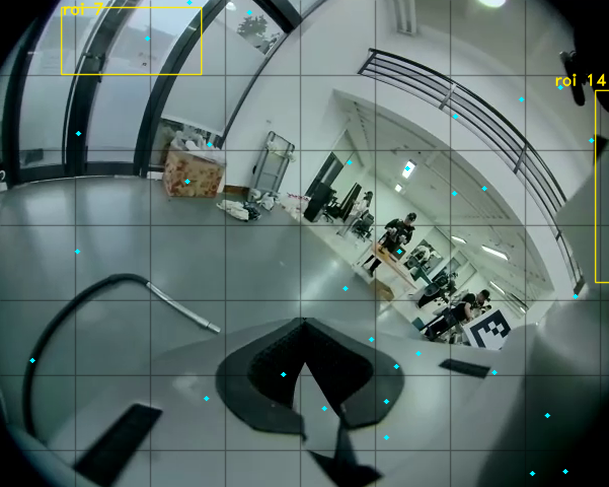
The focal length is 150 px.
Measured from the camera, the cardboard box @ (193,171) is 1.34m away.
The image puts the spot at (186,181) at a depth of 1.35m.
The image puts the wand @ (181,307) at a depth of 0.67m.
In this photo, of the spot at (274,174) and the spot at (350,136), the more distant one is the spot at (350,136).
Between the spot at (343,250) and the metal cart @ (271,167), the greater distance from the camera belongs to the spot at (343,250).
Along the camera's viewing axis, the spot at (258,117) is 1.64m out.
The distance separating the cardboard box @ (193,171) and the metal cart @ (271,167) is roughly 1.24m.
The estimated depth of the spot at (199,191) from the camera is 1.55m.
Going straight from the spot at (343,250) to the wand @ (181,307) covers 3.62m.
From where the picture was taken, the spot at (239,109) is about 1.53m away.
